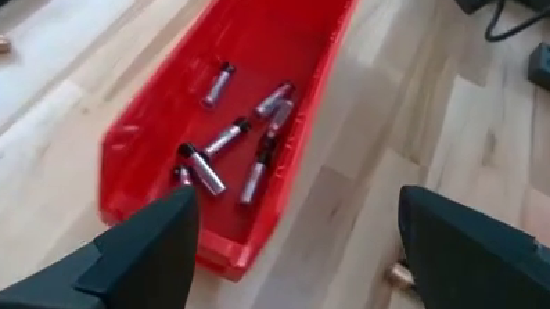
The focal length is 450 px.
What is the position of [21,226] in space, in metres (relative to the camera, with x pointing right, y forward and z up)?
(-0.169, 0.297, -0.048)

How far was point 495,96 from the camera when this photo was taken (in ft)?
1.582

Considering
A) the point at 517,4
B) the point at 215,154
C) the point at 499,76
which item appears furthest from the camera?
the point at 517,4

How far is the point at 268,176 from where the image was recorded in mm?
352

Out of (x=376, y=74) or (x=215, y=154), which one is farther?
(x=376, y=74)

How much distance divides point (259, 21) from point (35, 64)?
0.696 feet

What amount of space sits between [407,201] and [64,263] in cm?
7.2

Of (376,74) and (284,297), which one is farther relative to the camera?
(376,74)

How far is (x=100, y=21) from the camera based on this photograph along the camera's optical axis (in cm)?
40.7

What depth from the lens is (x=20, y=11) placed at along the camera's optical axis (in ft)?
1.279

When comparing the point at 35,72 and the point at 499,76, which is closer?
the point at 35,72

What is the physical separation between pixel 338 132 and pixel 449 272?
324 millimetres

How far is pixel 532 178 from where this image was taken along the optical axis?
432 millimetres

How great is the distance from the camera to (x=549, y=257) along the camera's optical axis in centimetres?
7.2

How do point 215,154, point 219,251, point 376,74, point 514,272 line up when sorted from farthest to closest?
point 376,74 > point 215,154 > point 219,251 > point 514,272

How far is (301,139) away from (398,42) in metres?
0.285

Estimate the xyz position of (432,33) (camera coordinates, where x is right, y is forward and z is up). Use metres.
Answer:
(0.183, 0.517, 0.140)

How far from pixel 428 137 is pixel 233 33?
0.208 meters

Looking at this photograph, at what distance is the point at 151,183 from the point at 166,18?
7.31 inches

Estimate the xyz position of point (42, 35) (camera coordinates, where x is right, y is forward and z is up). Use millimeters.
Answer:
(-205, 383, 105)

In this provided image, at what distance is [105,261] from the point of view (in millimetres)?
67

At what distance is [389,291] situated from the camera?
1.106ft

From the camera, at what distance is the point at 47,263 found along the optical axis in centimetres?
29.0
